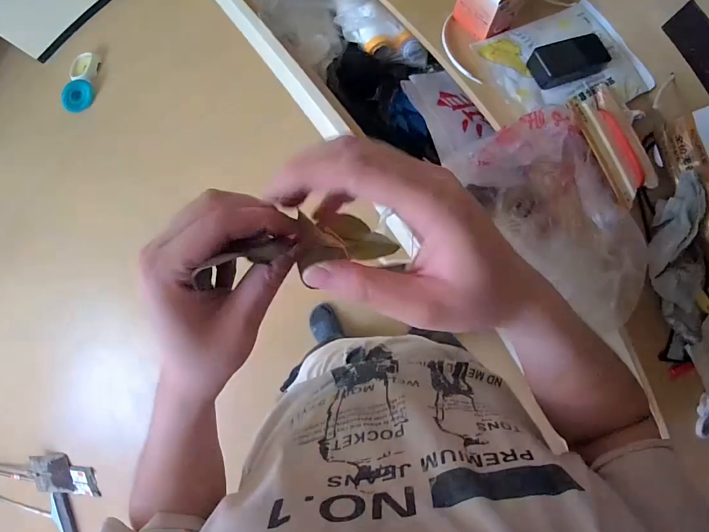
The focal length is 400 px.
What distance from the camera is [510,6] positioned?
1.413ft

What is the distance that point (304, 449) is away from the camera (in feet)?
0.998

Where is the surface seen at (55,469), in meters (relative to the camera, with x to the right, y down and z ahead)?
(-1.510, 0.991, 1.367)

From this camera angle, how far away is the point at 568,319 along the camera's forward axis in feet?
0.822

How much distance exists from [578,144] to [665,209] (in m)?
0.180

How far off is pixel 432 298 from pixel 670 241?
49.6cm

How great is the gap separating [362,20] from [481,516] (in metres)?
0.697

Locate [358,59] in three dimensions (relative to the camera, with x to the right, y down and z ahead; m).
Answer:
(0.005, -0.363, 0.633)

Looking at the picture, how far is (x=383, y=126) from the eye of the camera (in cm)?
66.1

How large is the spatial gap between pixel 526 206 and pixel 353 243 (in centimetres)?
39.0

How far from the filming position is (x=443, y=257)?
18.5 cm

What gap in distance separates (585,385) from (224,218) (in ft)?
0.893

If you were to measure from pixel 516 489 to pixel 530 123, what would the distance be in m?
0.412

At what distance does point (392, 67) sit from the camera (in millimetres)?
641

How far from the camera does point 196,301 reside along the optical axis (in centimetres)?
19.4

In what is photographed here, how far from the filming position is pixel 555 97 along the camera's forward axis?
49.7cm

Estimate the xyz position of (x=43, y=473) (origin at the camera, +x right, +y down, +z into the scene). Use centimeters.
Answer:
(-163.0, 104.6, 136.7)

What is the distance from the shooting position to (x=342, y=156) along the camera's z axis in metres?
0.169
